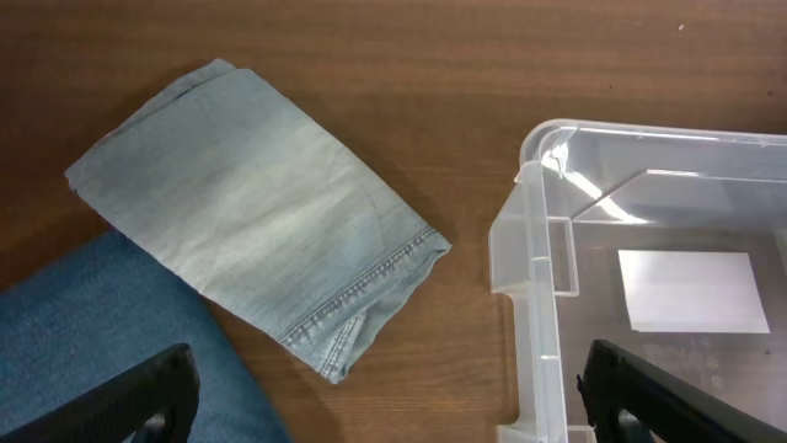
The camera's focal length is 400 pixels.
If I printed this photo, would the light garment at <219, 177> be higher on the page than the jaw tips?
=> yes
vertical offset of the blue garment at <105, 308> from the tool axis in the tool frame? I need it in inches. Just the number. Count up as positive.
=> -3.8
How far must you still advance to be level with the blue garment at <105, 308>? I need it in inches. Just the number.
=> 5.7
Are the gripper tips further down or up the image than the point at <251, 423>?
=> up
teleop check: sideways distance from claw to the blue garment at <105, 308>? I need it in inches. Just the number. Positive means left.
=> 7.7
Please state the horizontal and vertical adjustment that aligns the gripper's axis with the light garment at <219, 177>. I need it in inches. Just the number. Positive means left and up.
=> [5.2, -1.2]
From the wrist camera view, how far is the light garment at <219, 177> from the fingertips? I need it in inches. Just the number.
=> 10.1
